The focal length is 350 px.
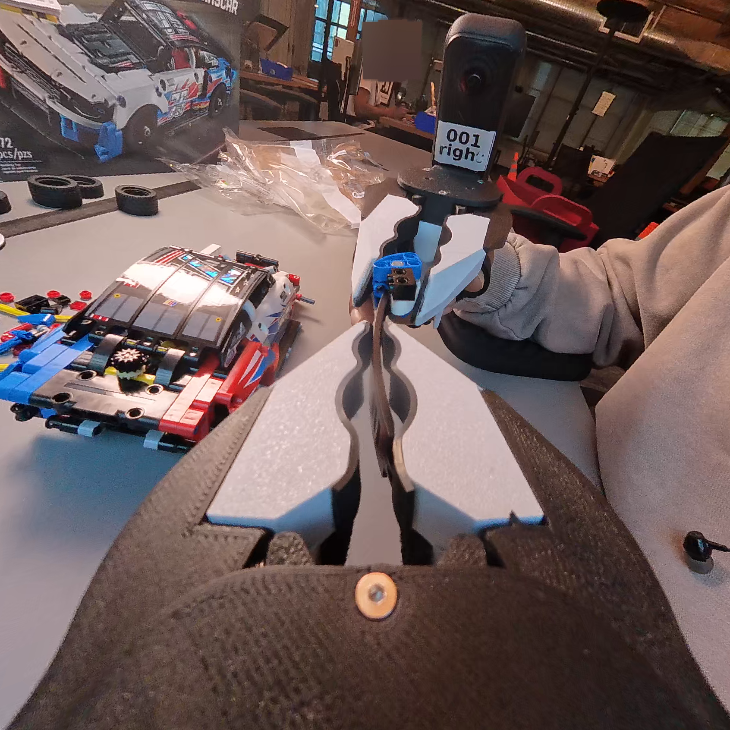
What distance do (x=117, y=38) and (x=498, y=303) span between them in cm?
57.0

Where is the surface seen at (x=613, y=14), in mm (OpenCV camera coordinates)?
(2119, -2970, 2797)

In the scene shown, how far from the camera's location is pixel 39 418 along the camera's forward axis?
0.21 m

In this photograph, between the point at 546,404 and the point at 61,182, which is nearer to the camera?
the point at 546,404

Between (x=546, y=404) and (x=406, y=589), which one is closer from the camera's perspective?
(x=406, y=589)

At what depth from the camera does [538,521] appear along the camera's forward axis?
0.06m

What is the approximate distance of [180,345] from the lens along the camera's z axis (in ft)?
0.66

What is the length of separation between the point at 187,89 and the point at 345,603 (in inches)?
28.53

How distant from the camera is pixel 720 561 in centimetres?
18.3

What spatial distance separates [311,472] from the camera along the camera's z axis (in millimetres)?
74

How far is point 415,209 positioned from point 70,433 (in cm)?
24.0

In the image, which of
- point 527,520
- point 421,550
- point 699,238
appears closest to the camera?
point 527,520

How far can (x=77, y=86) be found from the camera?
1.414 feet

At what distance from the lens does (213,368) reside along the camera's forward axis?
203mm

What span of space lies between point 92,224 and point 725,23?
7.44 metres

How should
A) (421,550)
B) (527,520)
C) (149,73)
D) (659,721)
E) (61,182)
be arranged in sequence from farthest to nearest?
(149,73), (61,182), (421,550), (527,520), (659,721)

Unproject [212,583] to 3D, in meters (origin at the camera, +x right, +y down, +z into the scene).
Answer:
(-0.022, 0.032, 0.053)

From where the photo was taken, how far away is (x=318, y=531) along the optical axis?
0.07m

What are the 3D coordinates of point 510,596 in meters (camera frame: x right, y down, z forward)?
(0.021, 0.033, 0.050)

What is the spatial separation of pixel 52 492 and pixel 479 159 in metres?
0.32

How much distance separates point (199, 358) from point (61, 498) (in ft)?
0.30

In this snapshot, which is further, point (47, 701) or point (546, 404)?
point (546, 404)

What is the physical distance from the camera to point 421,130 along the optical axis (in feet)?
8.03
